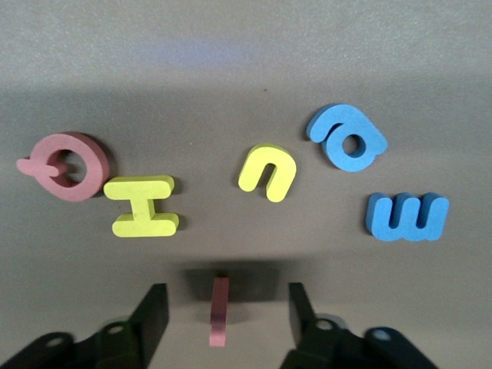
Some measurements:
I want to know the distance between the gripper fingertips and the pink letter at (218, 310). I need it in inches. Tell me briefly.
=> 0.5 inches from the fingertips.
